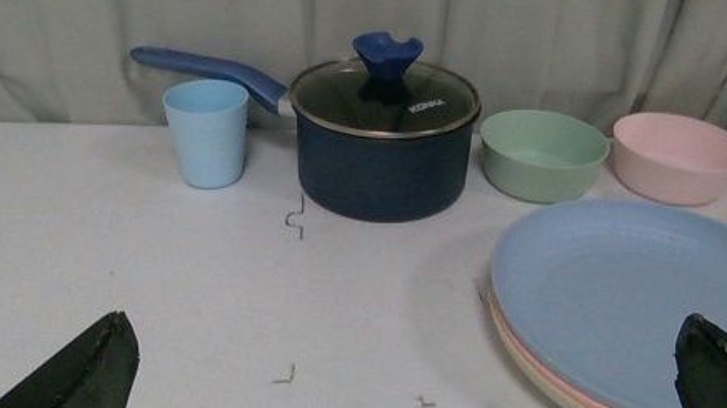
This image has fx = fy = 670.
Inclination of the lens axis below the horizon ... 33°
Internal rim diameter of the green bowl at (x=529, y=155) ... 11 cm
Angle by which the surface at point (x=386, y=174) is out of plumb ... 7°
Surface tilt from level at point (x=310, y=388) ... 0°
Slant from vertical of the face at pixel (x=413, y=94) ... 86°
